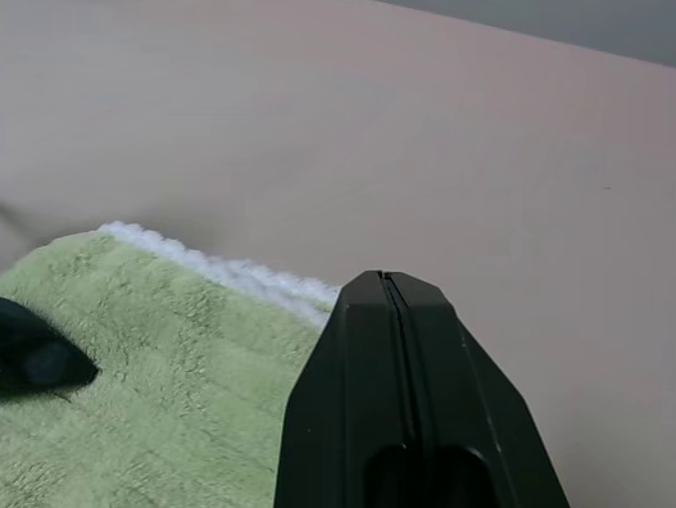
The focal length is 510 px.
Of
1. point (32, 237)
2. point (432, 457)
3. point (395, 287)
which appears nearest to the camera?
point (432, 457)

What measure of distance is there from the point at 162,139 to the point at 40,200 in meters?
0.074

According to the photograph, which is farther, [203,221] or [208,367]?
[203,221]

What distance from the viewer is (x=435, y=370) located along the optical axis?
0.066m

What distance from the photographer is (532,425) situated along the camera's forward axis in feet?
0.210

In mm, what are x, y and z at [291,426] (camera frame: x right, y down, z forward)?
(-6, 22, 65)

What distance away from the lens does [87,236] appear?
18.3cm

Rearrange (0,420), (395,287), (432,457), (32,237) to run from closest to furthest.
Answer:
(432,457) < (395,287) < (0,420) < (32,237)

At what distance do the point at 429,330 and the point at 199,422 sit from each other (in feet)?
0.298

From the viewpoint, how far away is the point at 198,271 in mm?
166

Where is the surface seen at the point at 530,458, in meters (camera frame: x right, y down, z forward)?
(0.022, 0.024, 0.060)

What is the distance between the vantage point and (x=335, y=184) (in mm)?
261

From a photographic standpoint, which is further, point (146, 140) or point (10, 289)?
point (146, 140)

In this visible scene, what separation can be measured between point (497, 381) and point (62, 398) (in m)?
0.134

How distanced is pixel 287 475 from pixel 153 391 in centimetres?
9.9

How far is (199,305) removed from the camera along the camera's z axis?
0.517ft

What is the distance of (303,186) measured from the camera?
258 millimetres

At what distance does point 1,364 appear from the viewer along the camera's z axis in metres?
0.147

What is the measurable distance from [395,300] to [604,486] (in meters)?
0.122

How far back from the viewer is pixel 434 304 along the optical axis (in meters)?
0.076

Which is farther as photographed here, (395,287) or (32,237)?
(32,237)

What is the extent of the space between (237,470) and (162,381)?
0.116 ft

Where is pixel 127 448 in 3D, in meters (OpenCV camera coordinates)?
(-0.057, 0.053, 0.137)
